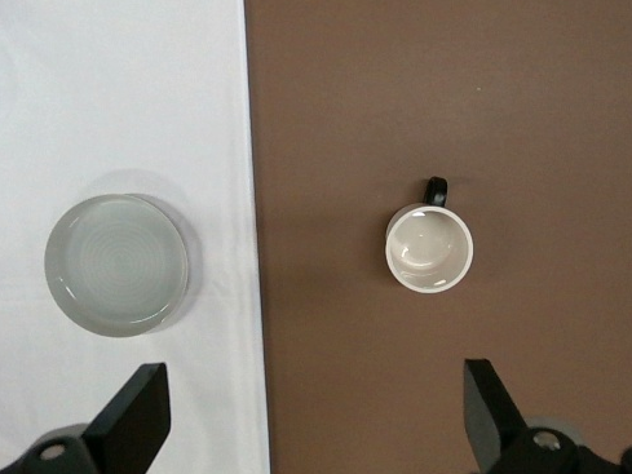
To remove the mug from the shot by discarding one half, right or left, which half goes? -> right
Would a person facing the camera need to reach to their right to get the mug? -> no
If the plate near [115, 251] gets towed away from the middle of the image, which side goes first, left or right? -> left
